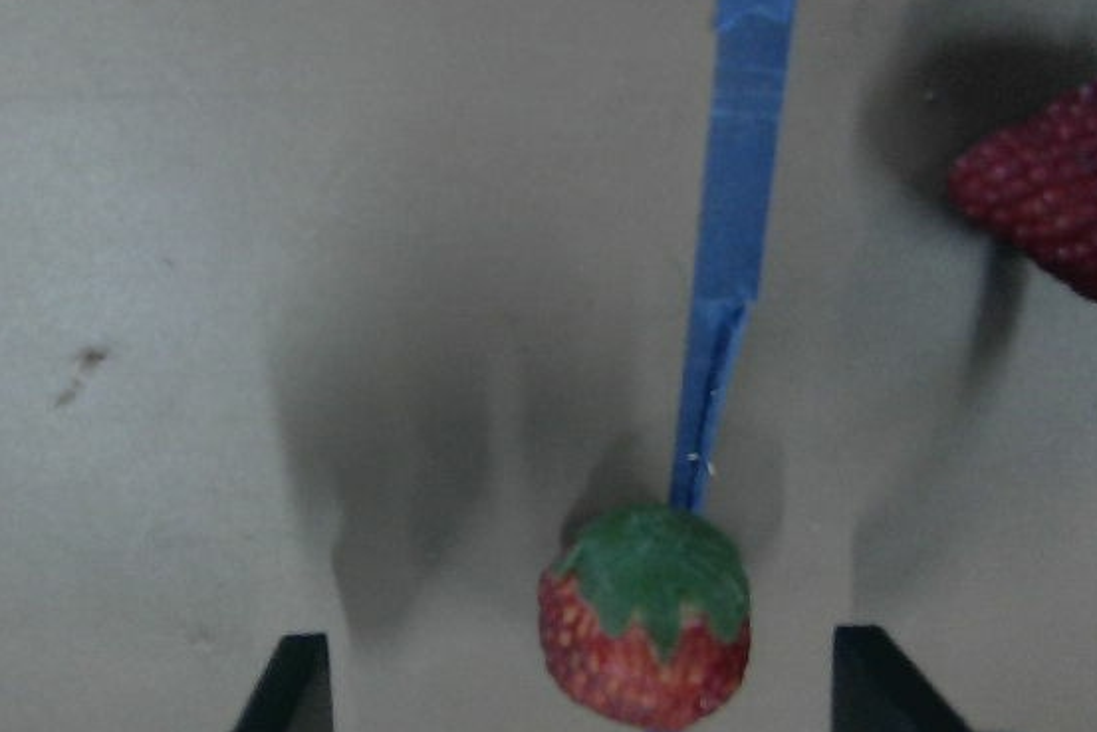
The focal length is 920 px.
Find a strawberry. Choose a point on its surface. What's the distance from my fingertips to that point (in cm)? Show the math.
Where the fingertips would meet: pixel (576, 660), depth ≈ 16.0 cm
Strawberry: pixel (647, 598), depth ≈ 12.7 cm
Forward = object depth − fingertip depth = 12.7 − 16.0 = -3.3 cm
Right of the fingertips ≈ 0.7 cm
Down from the fingertips ≈ -2.1 cm
Straight-line distance = √(forward² + right² + down²) = √((-3.3)² + 0.7² + (-2.1)²) = 4.0 cm
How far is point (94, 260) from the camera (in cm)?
12.8
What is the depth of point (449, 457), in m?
0.144
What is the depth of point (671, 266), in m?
0.134
